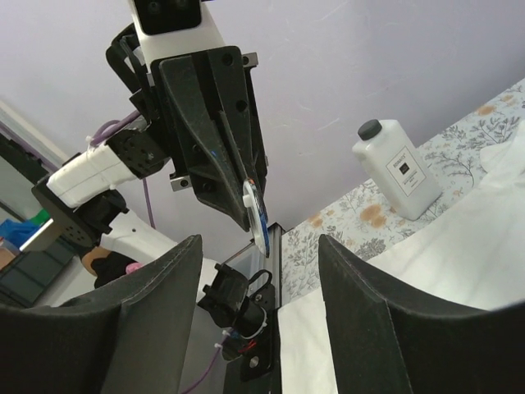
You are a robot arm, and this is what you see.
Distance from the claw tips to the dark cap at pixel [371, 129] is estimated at 40.1 centimetres.
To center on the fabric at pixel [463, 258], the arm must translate right.
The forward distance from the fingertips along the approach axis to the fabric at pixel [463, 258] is 13.4 centimetres.
